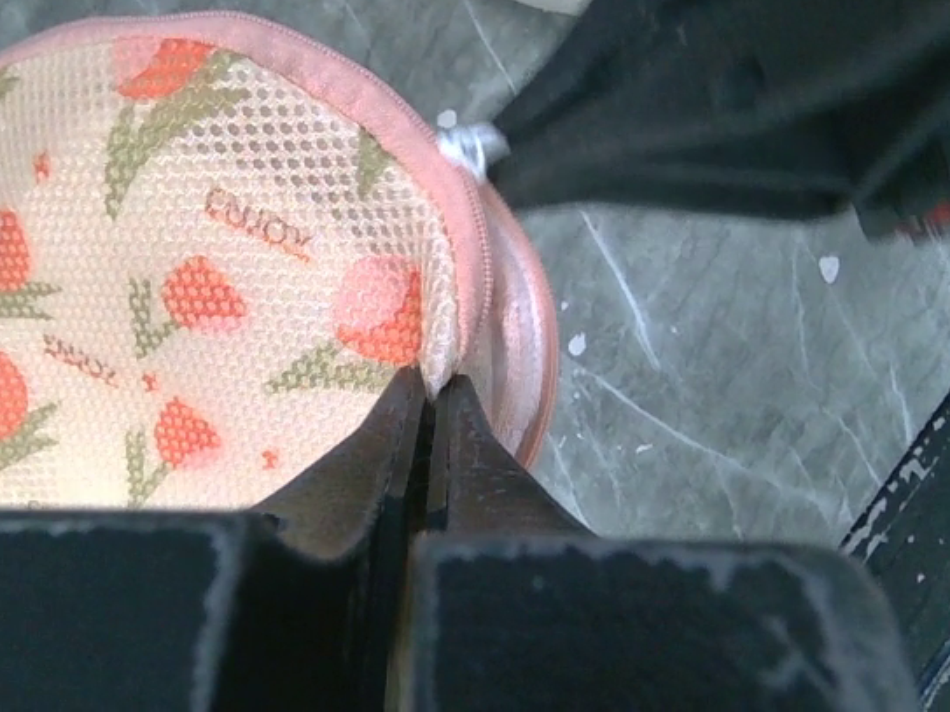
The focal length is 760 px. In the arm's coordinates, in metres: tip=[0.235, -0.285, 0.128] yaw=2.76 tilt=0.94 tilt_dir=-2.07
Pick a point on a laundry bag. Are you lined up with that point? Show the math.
Laundry bag: pixel (133, 240)
Going straight down, the gripper lands at: (401, 360)
Gap right in the picture ~ -0.062 m
Gap up in the picture ~ 0.029 m
Picture right, in the arm's axes = (cos(yaw), sin(yaw)) = (cos(2.76), sin(2.76)) = (-0.928, 0.372)
Picture up, in the arm's axes = (-sin(yaw), cos(yaw)) = (-0.372, -0.928)
Move = gap right * picture right + gap up * picture up = -0.062 * (-0.928, 0.372) + 0.029 * (-0.372, -0.928) = (0.047, -0.050) m
New position = tip + move = (0.235, -0.285) + (0.047, -0.050) = (0.282, -0.335) m
Length of the move = sqrt(0.047**2 + (-0.050)**2) = 0.069 m
Lined up (within 0.02 m)? 0.069 >= 0.02, so no
